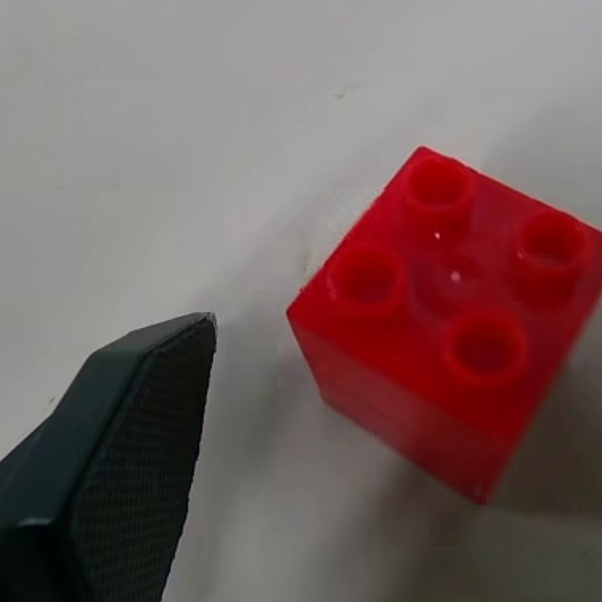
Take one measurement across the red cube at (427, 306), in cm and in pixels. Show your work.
Physical size ≈ 3.1 cm
Opposite edges: (331, 254), (555, 376)
Apparent size = √((555 − 331)² + (376 − 254)²) = 255 px
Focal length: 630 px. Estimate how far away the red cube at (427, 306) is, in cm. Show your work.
Depth = focal length × physical size ÷ apparent size = 630 × 3.1 ÷ 255 = 7.7 cm
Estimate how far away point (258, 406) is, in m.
0.103
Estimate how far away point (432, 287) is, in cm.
8.0
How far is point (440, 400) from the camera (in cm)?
7.2
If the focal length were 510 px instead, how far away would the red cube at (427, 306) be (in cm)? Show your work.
Depth = focal length × physical size ÷ apparent size = 510 × 3.1 ÷ 255 = 6.2 cm
